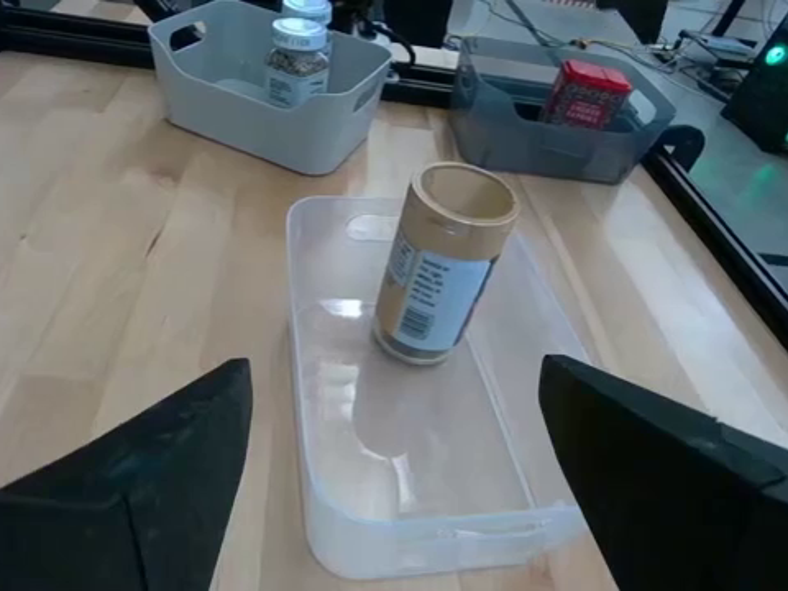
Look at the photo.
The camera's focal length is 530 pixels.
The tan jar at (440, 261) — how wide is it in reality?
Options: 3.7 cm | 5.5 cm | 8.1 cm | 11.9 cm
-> 5.5 cm
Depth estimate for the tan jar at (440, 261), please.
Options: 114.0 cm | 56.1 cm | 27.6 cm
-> 27.6 cm
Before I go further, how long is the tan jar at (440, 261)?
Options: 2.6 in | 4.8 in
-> 4.8 in
